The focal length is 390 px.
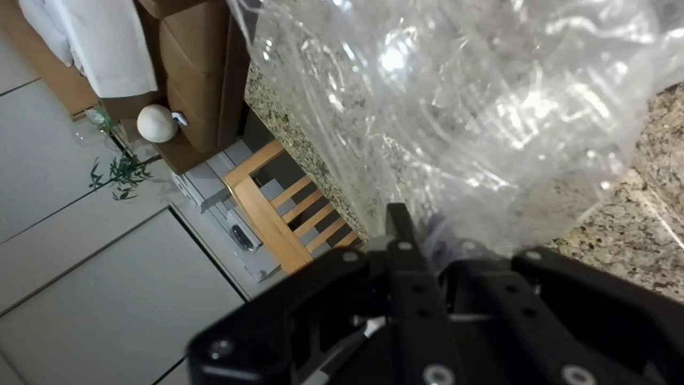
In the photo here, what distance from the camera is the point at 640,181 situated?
33.7cm

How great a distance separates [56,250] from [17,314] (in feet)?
1.66

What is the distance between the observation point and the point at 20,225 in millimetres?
2991

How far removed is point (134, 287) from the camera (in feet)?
10.33

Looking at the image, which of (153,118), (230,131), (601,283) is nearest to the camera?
(601,283)

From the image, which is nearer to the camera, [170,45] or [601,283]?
[601,283]

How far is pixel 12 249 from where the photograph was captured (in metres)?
2.95

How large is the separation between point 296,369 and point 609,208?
14.80 inches

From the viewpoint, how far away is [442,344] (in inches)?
3.03

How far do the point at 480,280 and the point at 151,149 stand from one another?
11.282 feet

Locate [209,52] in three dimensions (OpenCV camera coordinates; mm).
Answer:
(-688, -717, 1992)

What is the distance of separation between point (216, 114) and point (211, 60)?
0.54 meters

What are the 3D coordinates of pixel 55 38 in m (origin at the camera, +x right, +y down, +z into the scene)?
(-2.119, -1.132, 2.874)

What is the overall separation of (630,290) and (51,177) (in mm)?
3844

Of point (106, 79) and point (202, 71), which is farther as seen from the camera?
point (106, 79)

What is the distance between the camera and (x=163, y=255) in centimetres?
326.2

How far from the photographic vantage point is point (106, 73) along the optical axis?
2.27 metres

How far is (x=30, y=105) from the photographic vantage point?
123.42 inches

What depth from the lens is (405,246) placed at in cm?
12.8

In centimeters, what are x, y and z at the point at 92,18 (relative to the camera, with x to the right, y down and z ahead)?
(-122.9, -85.1, 191.5)

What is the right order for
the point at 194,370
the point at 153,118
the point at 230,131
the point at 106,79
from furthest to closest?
the point at 230,131 → the point at 153,118 → the point at 106,79 → the point at 194,370

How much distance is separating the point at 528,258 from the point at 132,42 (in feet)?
8.10

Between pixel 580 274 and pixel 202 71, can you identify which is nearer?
pixel 580 274
